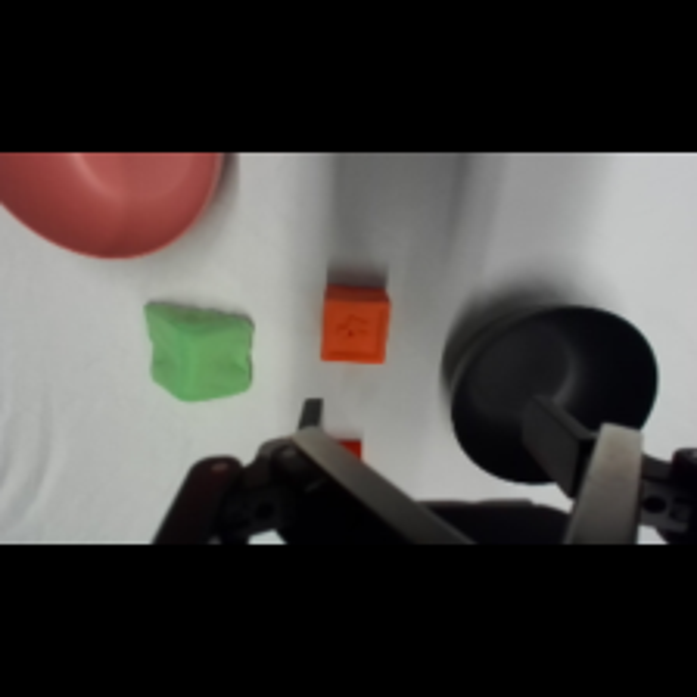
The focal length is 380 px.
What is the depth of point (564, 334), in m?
0.362
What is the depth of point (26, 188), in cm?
27.8
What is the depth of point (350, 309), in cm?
30.9
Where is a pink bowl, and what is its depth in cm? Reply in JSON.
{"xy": [91, 203], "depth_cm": 30.7}
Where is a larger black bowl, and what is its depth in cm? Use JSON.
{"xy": [592, 365], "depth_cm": 36.8}
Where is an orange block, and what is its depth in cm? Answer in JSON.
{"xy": [356, 322], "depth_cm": 31.3}
